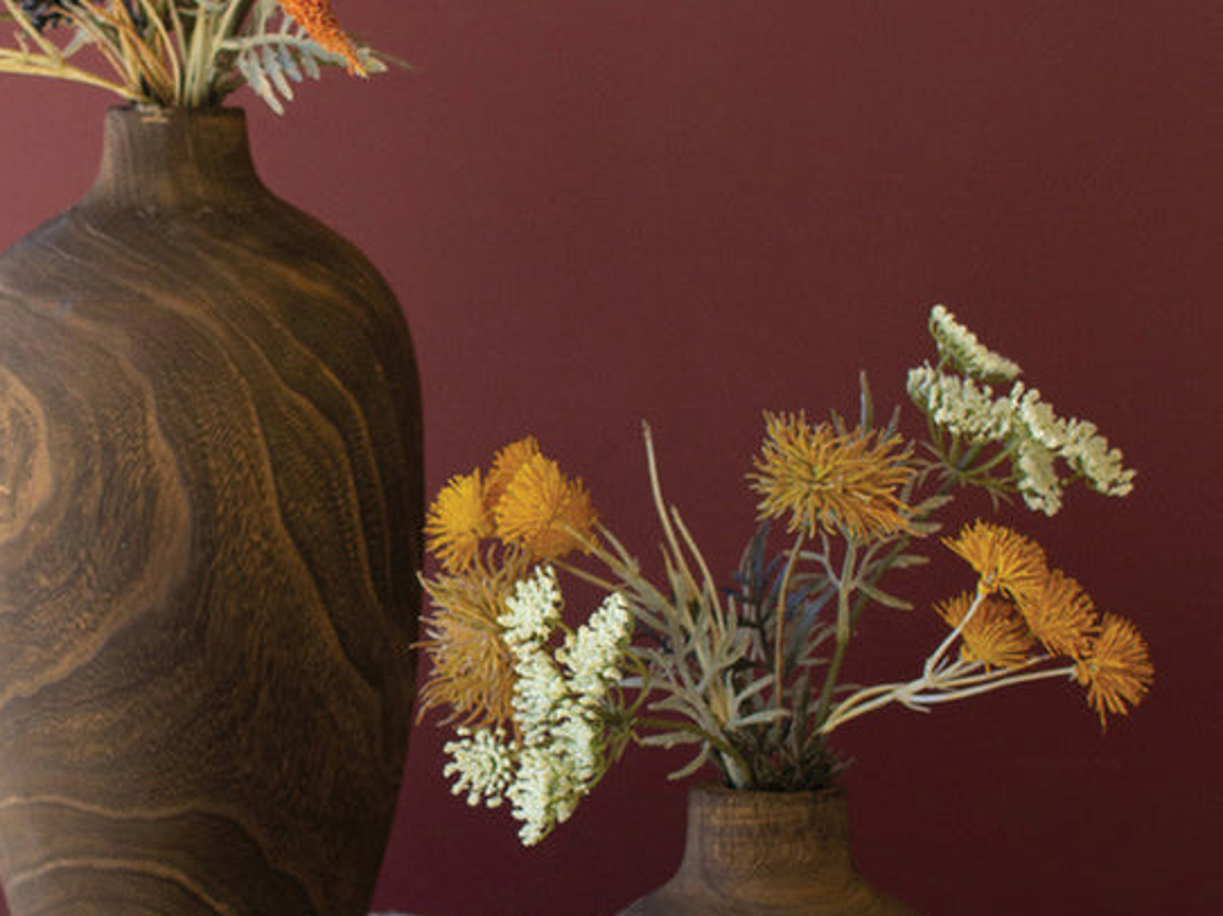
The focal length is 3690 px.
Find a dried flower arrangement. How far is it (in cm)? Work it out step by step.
Location: (775, 599)
Opposite edges: (423, 693), (1127, 490)
Size in pixels = √((1127 - 423)² + (693 - 490)²) = 733 px
Physical size ≈ 24.5 cm
Distance = focal length · physical size / size in pixels = 3690 · 24.5 / 733 = 123.3 cm
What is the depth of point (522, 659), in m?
1.224
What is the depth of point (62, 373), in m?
1.330
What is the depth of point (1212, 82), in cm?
155.0
